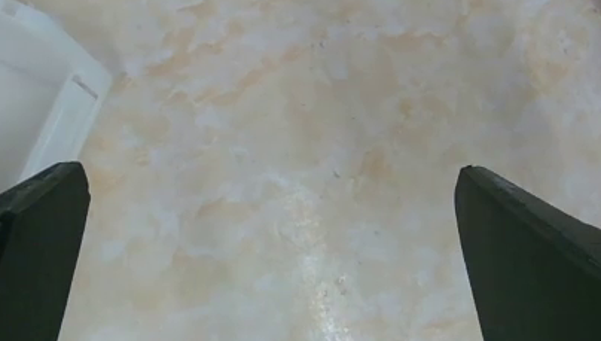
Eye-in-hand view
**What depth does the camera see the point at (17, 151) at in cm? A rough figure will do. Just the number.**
35

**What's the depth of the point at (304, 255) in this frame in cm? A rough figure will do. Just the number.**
41

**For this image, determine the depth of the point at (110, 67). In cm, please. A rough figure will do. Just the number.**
38

